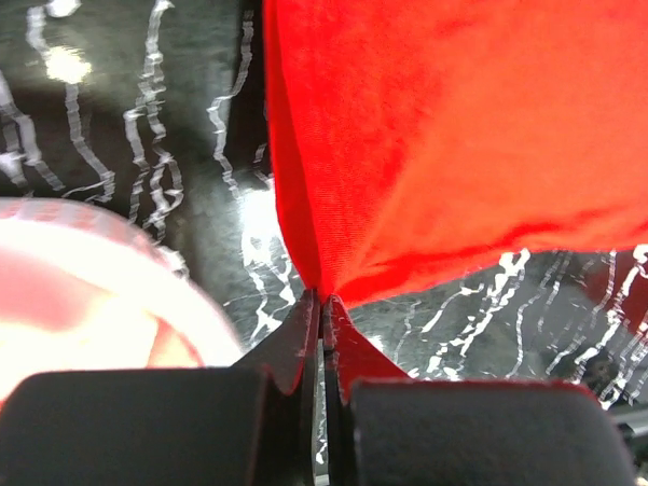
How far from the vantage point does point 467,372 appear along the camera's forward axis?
1.039 feet

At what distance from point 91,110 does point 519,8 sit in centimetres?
20.2

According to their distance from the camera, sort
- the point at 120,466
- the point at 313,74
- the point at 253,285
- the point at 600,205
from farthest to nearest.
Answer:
1. the point at 600,205
2. the point at 253,285
3. the point at 313,74
4. the point at 120,466

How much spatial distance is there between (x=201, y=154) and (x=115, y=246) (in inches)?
3.51

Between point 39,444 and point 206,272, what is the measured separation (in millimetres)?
188

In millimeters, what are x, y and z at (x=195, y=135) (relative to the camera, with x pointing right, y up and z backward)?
(-56, 47, -186)

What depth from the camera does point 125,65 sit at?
166 mm

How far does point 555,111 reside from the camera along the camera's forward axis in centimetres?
23.6

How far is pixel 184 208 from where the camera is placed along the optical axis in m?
0.20

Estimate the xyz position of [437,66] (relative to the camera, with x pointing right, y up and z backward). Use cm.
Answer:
(5.5, 8.5, -20.2)

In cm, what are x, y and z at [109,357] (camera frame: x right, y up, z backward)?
(-7.0, -3.7, -13.5)

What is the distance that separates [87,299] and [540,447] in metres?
0.12

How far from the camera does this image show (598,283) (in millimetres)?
318

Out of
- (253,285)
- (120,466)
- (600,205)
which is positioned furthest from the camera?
(600,205)

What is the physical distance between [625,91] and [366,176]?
17.5 cm

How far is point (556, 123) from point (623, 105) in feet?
0.15

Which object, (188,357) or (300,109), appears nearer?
(188,357)

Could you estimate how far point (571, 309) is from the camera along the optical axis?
12.68 inches

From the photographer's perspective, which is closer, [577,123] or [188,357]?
[188,357]

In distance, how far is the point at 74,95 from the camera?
166 mm

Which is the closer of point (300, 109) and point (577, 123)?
point (300, 109)

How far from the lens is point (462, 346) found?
30.1 centimetres

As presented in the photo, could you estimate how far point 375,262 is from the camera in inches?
8.52
